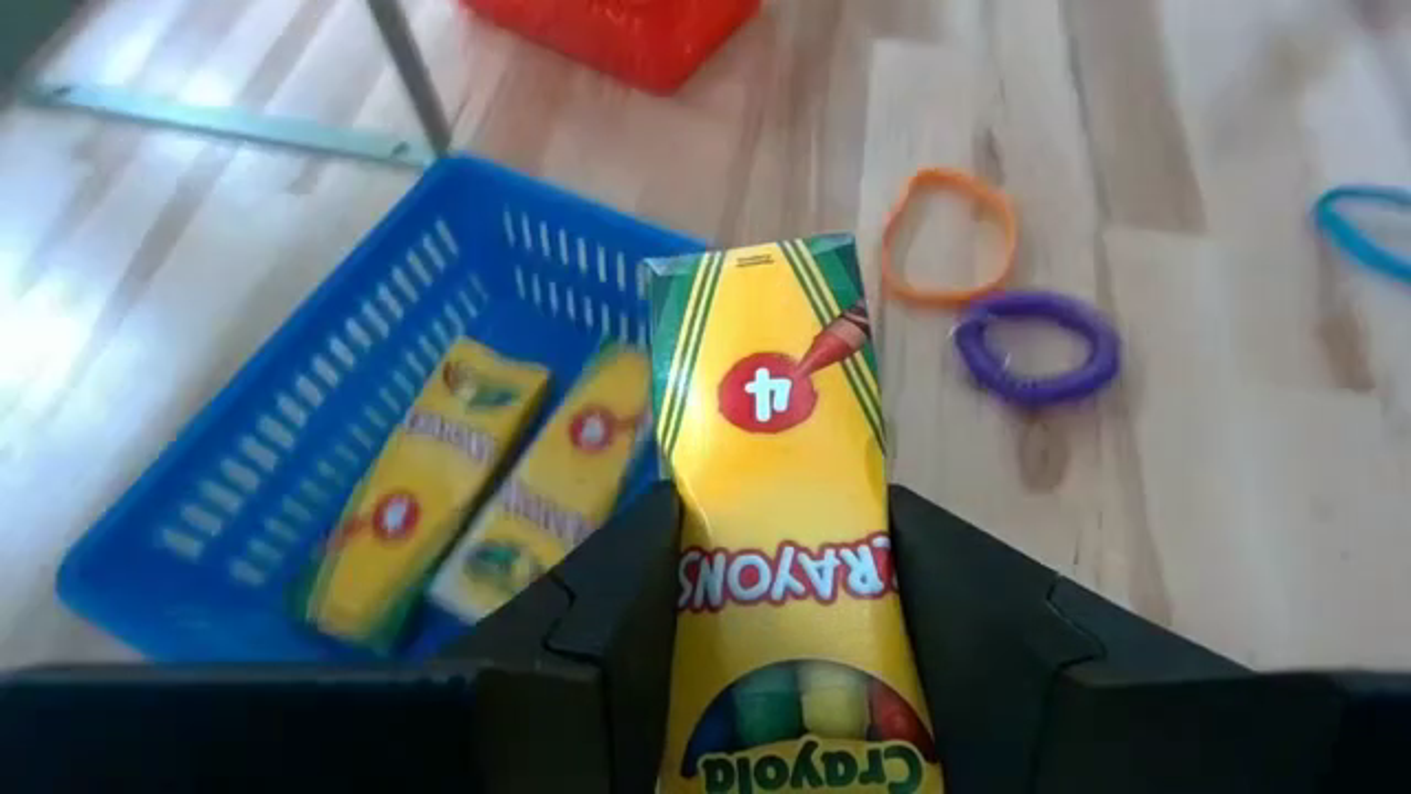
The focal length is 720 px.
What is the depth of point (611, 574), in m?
0.07
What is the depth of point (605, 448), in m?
0.21
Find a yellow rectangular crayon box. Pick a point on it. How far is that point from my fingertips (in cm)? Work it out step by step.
Where the fingertips would meet: pixel (776, 527), depth ≈ 11.0 cm
Yellow rectangular crayon box: pixel (468, 417), depth ≈ 21.9 cm
Ahead = object depth - fingertip depth = 21.9 - 11.0 = 10.9 cm
Right of the fingertips ≈ -8.4 cm
Down from the fingertips ≈ -1.4 cm
Distance = √(ahead² + right² + down²) = √(10.9² + (-8.4)² + (-1.4)²) = 13.8 cm
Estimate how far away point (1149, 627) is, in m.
0.07
